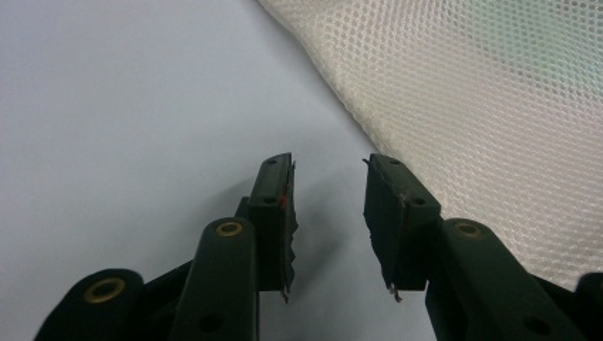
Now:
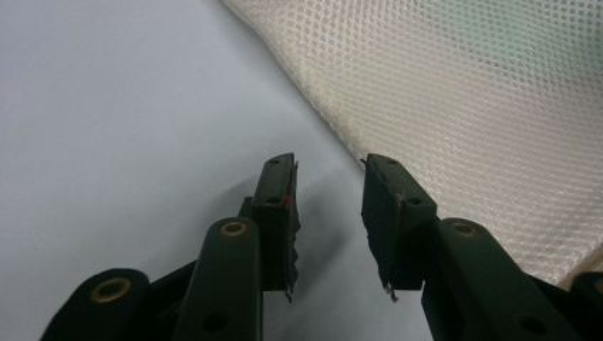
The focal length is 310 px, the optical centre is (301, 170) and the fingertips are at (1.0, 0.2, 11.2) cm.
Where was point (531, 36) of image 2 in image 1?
[565, 49]
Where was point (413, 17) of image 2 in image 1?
[446, 27]
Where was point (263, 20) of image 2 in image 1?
[303, 25]
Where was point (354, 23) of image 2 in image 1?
[389, 30]
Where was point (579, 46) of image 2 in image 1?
out of view
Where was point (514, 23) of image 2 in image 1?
[548, 35]
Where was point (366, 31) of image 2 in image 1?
[400, 39]
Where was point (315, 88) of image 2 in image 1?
[349, 91]
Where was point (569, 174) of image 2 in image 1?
[601, 187]
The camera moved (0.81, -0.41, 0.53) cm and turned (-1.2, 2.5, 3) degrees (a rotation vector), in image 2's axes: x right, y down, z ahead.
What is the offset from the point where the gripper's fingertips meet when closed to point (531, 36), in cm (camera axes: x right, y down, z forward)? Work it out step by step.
Match in image 1: (565, 49)
Lens distortion: small
Corrected for the turn = (565, 49) rotated by (1.2, -2.5, -3) degrees = (538, 33)
Disparity in x = 538 - 531 = 7 px, too small to triangulate
Estimated depth: about 16.5 cm
Right of the camera: about 12.4 cm
Down from the camera: about -7.3 cm
From the fingertips = (right, down, depth) - fingertips = (12.4, -7.3, 16.5) - (1.0, 0.2, 11.2) = (11.4, -7.5, 5.3) cm
Would closing now pinch that exact spot? no
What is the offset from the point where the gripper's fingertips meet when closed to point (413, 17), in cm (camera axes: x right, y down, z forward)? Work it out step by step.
Match in image 1: (446, 27)
Lens distortion: small, but there's too little parallax to triangulate reliably
Estimated depth: about 16.5 cm
Right of the camera = (x - centre x) * depth / focal length = (413 - 301) * 16.5 / 310 = 6.0 cm
Down from the camera = (y - centre y) * depth / focal length = (17 - 170) * 16.5 / 310 = -8.1 cm
From the fingertips = (right, down, depth) - fingertips = (6.0, -8.1, 16.5) - (1.0, 0.2, 11.2) = (5.0, -8.3, 5.3) cm
Would closing now pinch that exact spot? no
